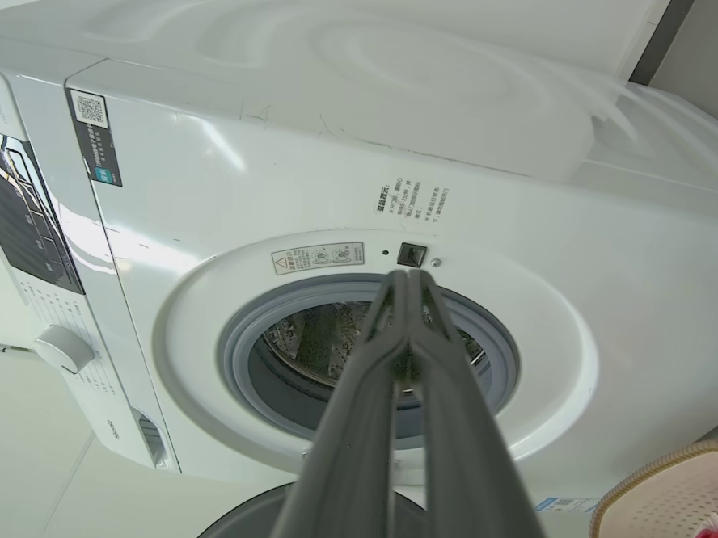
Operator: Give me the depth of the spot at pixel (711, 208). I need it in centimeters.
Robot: 28.2 cm
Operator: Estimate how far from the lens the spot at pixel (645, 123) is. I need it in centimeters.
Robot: 45.4 cm
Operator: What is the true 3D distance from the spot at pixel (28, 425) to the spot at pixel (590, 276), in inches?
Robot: 59.7 in
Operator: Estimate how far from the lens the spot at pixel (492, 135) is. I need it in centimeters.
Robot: 31.1 cm
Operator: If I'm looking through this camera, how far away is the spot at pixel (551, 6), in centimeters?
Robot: 67.5 cm
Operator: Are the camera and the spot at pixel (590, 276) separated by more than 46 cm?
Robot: no
